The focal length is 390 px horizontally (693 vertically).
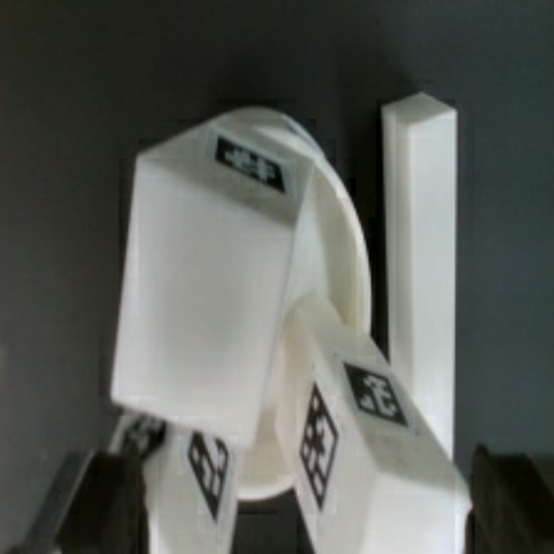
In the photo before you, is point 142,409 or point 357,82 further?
point 357,82

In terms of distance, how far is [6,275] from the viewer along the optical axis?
0.181m

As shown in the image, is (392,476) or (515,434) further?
(515,434)

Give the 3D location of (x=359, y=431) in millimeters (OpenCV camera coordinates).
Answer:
(26, 30, 129)

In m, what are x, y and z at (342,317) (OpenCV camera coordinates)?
(0.030, 0.012, 0.190)

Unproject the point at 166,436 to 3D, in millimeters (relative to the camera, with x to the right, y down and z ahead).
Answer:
(-38, 31, 131)

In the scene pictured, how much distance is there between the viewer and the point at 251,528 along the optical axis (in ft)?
0.759

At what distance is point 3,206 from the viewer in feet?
0.571

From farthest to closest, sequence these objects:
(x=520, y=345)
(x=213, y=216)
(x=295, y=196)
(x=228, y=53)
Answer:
(x=520, y=345) > (x=228, y=53) > (x=295, y=196) > (x=213, y=216)

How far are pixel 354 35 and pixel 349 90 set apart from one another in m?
0.014

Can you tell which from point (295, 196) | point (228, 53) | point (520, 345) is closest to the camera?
point (295, 196)

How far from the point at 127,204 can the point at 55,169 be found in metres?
0.031

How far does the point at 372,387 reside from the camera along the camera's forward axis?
0.151 metres

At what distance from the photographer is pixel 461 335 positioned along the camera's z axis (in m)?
0.223

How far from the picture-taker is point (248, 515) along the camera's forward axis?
0.752 feet

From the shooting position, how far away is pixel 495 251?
0.214 m

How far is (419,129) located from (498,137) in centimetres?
6.8

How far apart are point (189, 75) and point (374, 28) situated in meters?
0.085

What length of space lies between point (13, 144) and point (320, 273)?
14.0 centimetres

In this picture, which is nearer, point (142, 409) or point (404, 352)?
point (142, 409)

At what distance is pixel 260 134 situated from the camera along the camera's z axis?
142 mm

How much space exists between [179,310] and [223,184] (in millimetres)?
19

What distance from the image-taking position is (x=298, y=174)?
0.413 ft
